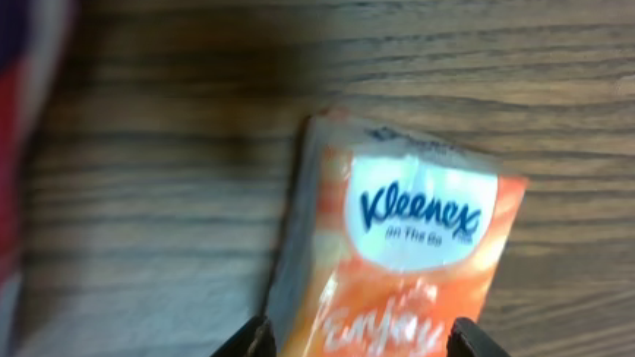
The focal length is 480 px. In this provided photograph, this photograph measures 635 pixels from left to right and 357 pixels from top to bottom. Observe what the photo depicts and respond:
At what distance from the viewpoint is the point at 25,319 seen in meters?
0.129

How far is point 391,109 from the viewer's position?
123 millimetres

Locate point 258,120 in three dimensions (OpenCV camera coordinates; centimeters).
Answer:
(-1.4, -1.4, 11.9)

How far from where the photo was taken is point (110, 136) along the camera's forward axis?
0.381 feet

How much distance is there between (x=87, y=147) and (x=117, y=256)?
30mm

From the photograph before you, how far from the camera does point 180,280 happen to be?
131 mm

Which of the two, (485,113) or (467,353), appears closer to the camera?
(467,353)

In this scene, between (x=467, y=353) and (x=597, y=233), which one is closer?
(x=467, y=353)

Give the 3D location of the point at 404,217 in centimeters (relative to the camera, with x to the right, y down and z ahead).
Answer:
(1.9, 0.8, 10.2)

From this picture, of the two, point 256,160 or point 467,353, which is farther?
point 256,160

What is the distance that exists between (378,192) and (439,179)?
0.54 inches

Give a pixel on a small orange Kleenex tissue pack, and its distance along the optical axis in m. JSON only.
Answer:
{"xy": [416, 272], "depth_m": 0.106}

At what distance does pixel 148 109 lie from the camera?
11.5 centimetres

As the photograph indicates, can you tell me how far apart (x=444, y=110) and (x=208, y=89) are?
0.061 metres

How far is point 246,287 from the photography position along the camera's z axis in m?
0.135

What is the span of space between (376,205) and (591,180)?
8.1 centimetres

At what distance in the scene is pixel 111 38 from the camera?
0.109 m

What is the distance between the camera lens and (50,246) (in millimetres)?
123
